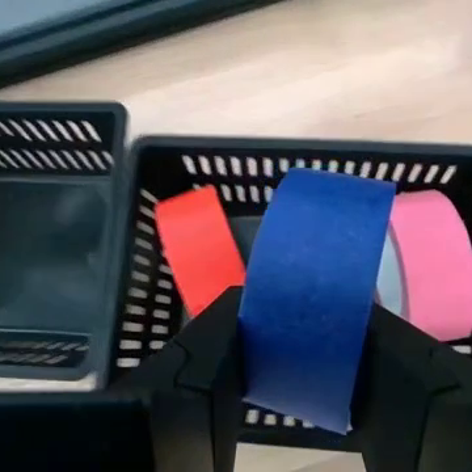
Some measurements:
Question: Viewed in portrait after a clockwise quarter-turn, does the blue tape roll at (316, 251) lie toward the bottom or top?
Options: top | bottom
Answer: bottom

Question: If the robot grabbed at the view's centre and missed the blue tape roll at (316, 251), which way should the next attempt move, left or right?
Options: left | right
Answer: right

